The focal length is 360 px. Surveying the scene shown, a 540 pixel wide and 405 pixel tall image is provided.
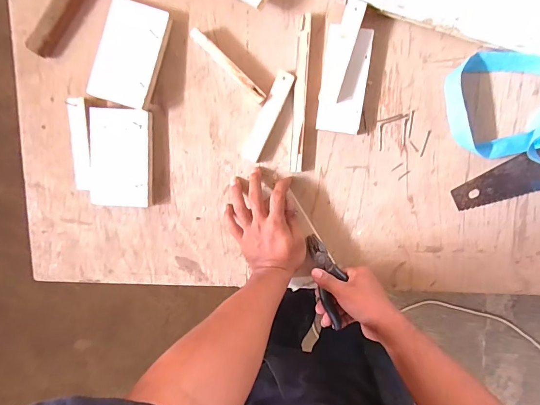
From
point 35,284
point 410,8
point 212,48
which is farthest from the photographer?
point 35,284

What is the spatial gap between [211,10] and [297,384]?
559 millimetres

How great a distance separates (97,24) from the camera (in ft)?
1.89

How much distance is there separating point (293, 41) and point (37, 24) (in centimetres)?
38.0

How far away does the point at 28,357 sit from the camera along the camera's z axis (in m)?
1.44

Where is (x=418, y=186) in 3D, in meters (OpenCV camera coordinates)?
(0.236, -0.026, 0.549)

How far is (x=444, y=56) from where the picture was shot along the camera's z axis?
0.52 meters

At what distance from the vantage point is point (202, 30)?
0.56m

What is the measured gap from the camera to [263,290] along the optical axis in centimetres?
48.1

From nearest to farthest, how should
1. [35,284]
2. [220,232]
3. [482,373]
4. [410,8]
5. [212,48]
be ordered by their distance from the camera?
[410,8] < [212,48] < [220,232] < [482,373] < [35,284]

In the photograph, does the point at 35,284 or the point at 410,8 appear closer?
the point at 410,8

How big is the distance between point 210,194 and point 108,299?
1097mm

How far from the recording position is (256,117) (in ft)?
1.84

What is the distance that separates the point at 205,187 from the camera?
1.947ft

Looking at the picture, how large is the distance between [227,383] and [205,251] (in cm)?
28.4

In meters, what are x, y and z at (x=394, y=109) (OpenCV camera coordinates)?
(0.193, -0.142, 0.539)

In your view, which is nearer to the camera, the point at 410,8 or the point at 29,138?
the point at 410,8

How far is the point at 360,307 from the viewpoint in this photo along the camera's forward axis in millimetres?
491

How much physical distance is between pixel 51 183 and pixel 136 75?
23.4 centimetres

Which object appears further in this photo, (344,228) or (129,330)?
(129,330)

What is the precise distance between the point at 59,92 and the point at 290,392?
563mm

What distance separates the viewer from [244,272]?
0.60 metres

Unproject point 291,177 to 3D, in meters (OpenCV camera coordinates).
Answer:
(0.036, -0.039, 0.569)
